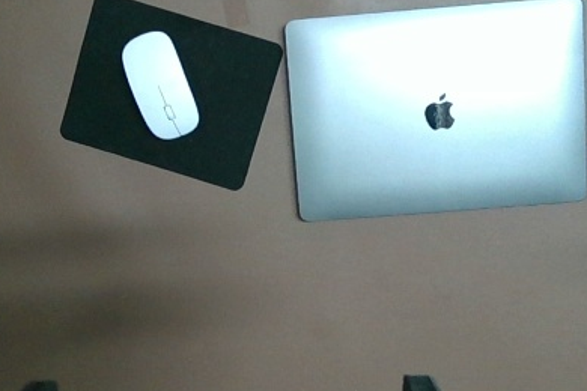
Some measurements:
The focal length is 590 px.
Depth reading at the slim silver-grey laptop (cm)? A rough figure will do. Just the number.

60

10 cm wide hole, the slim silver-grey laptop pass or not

no

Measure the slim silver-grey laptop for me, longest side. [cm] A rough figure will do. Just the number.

30

